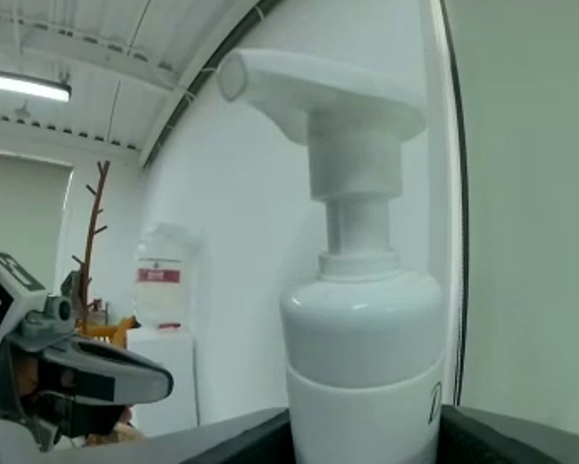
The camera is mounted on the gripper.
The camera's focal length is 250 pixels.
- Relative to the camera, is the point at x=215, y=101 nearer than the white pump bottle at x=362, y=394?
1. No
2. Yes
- 1
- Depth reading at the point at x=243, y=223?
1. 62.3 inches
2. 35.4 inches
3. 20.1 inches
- 2
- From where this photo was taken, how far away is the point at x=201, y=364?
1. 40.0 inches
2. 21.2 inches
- 1
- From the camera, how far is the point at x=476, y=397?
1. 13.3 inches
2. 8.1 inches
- 1
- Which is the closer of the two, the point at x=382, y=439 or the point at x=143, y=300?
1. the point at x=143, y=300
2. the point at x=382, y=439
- 2
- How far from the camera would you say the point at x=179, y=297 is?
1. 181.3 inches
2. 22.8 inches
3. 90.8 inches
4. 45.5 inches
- 4
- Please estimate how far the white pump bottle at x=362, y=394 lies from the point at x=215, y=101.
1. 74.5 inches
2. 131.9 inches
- 1
